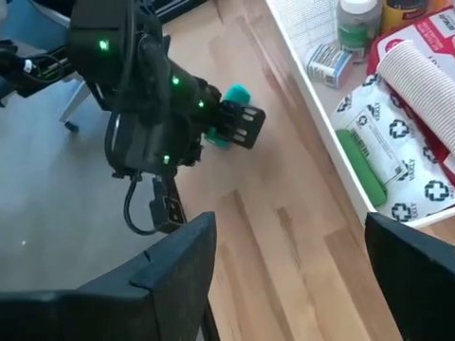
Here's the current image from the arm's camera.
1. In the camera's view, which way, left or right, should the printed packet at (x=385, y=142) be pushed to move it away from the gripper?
right
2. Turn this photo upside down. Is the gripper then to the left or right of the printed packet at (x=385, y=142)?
right
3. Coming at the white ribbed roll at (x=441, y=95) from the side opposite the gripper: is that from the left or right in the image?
right
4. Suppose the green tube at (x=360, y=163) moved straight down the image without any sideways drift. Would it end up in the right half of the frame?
yes
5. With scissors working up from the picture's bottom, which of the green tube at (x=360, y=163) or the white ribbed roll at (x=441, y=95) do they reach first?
the green tube
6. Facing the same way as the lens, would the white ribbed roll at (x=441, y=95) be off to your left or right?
right
